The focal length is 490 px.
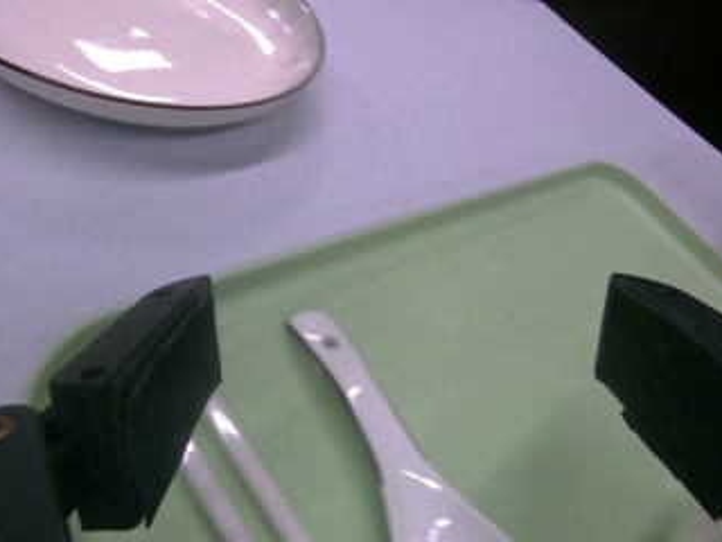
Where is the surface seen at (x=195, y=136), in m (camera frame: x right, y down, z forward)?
(-0.079, -0.064, 0.234)

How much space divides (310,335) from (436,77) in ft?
0.827

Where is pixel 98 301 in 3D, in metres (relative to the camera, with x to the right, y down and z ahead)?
(-0.092, 0.011, 0.171)

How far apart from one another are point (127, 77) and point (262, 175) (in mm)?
79

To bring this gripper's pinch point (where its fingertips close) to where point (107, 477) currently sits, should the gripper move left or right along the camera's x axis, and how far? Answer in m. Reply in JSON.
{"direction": "left", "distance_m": 0.041}

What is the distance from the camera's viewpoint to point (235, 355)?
172 mm

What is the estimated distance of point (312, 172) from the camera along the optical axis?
0.250 metres

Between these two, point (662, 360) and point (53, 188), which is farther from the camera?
point (53, 188)

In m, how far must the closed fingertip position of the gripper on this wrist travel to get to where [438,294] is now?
0.114

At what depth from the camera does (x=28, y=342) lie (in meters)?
0.154

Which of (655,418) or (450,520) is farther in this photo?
(450,520)

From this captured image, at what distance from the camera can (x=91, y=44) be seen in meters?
0.239

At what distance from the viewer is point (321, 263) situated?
206mm

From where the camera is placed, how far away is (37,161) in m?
0.194

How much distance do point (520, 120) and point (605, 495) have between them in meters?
0.267

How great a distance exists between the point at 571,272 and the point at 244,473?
0.206m

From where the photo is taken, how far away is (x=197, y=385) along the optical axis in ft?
0.273

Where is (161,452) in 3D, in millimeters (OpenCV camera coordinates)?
(-28, 26, 69)

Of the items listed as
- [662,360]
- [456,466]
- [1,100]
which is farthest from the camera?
[1,100]

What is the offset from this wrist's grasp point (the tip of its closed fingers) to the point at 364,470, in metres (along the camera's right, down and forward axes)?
(-0.009, 0.060, 0.052)

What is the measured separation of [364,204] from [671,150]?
1.154 ft

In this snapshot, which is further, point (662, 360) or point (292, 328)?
point (292, 328)

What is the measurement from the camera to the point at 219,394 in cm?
16.2

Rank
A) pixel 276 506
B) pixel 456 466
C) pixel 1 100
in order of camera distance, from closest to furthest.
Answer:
pixel 276 506 → pixel 456 466 → pixel 1 100

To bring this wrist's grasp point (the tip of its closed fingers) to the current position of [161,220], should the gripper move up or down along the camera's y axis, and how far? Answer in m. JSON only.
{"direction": "up", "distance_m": 0.028}

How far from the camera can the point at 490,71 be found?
402 mm

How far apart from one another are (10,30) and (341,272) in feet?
0.611
